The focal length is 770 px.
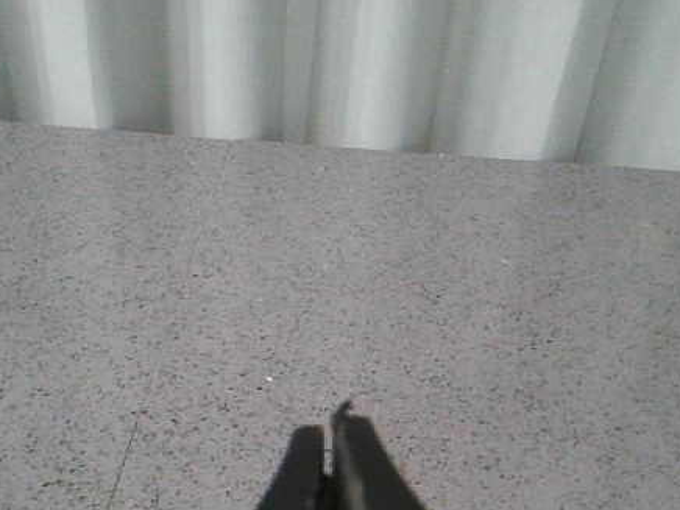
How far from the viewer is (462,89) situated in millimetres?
687

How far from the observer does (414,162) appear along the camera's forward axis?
0.666 m

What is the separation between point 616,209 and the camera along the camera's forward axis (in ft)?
2.046

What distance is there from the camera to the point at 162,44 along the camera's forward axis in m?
0.668

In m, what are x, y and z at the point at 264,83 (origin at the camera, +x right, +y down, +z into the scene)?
(-0.065, -0.147, 0.661)

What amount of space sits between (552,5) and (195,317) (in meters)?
0.384

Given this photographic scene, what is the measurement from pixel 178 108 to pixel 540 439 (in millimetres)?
447

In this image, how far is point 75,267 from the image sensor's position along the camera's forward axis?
19.55 inches

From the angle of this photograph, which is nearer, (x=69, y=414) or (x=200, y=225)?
(x=69, y=414)

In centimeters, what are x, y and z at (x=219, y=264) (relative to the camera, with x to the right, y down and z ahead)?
(-8.1, 0.6, 51.3)

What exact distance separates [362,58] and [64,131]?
26.4cm

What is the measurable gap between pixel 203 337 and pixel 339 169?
24.5 centimetres

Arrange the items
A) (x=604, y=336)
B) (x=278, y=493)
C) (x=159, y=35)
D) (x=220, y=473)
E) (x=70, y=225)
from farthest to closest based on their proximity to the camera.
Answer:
(x=159, y=35), (x=70, y=225), (x=604, y=336), (x=220, y=473), (x=278, y=493)

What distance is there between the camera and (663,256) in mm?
567

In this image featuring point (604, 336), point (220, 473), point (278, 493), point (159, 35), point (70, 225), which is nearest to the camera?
point (278, 493)

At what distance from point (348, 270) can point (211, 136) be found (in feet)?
0.761

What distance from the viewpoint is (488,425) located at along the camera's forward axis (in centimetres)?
40.9

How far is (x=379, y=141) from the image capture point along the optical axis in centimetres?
68.3

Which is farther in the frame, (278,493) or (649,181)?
(649,181)

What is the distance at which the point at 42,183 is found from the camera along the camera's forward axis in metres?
0.585

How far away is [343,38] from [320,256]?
0.710ft

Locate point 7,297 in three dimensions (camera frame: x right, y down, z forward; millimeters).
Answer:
(-204, 26, 466)

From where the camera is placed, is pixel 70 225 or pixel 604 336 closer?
pixel 604 336
